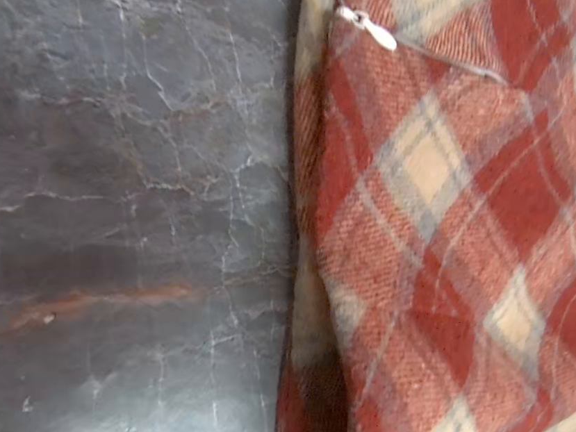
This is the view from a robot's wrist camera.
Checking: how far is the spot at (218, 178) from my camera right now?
Maybe 16.6 cm.
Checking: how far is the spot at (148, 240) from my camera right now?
Maybe 15.3 cm.
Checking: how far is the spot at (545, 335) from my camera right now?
Maybe 22.7 cm.
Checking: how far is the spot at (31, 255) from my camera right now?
Maybe 13.7 cm.
